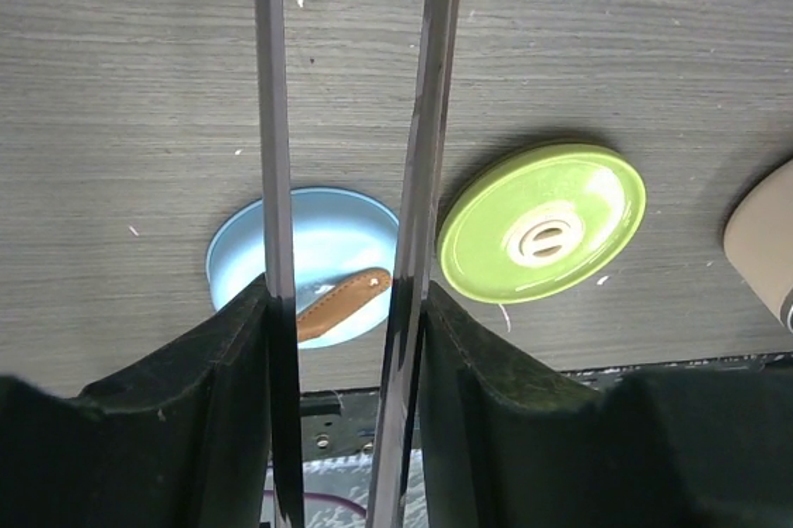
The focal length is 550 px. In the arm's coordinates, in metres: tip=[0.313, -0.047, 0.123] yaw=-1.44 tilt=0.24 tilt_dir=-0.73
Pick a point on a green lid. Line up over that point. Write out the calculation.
Green lid: pixel (554, 211)
Spot straight below the gripper: (344, 284)
Error right in the picture ≈ 0.132 m
Error up in the picture ≈ -0.079 m (as if seen from straight overhead; perspective puts the point's pixel above the landing spot)
Picture right, in the arm's axes = (cos(yaw), sin(yaw)) = (cos(-1.44), sin(-1.44)) = (0.130, -0.991)
Picture up, in the arm's axes = (-sin(yaw), cos(yaw)) = (0.991, 0.130)
Move = error right × picture right + error up × picture up = 0.132 × (0.130, -0.991) + (-0.079) × (0.991, 0.130) = (-0.061, -0.141) m
Target = tip + move = (0.313, -0.047) + (-0.061, -0.141) = (0.252, -0.188) m
Length of the move = √((-0.061)² + (-0.141)²) = 0.154 m
Already lined up (within 0.02 m)? 0.154 ≥ 0.02, so no
